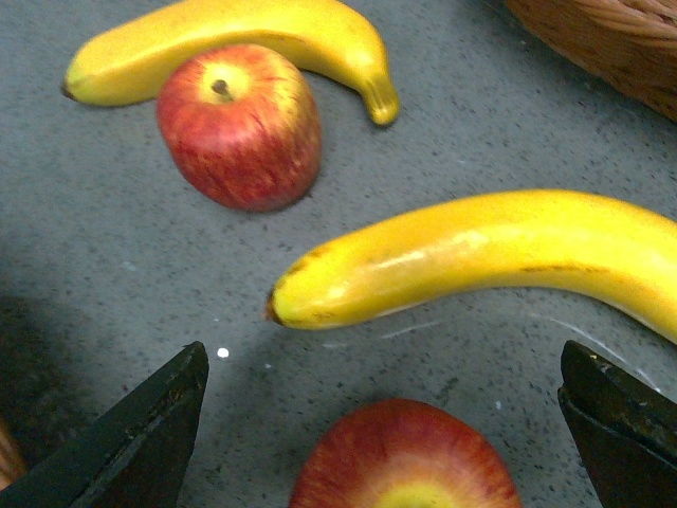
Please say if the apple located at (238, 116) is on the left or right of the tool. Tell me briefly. The apple located at (238, 116)? left.
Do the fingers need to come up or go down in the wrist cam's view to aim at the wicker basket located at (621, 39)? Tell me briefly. Up, toward the wicker basket located at (621, 39).
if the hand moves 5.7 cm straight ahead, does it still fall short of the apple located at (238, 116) yes
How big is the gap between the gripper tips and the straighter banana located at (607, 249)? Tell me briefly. Around 11.4 cm to the straighter banana located at (607, 249).
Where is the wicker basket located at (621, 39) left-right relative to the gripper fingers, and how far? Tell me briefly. 12.2 cm right, approximately.
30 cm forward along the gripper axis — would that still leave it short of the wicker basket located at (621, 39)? no
